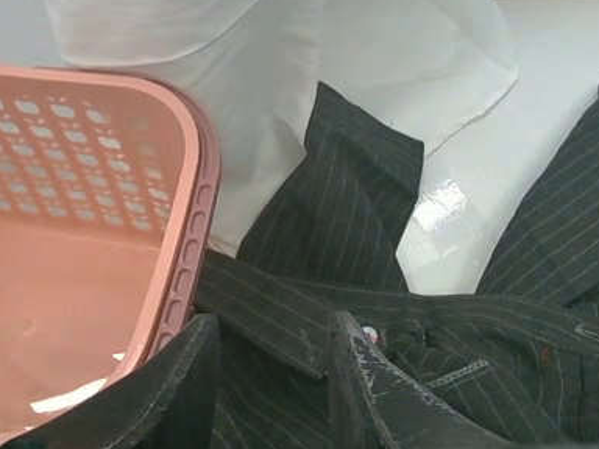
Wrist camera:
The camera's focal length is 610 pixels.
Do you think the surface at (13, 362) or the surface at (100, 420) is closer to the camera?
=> the surface at (100, 420)
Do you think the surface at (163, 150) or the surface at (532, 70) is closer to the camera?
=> the surface at (163, 150)
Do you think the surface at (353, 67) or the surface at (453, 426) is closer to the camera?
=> the surface at (453, 426)
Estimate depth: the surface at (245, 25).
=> approx. 13.1 inches
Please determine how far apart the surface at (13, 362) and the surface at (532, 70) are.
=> approx. 19.3 inches
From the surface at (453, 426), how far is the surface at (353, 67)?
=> approx. 19.6 inches
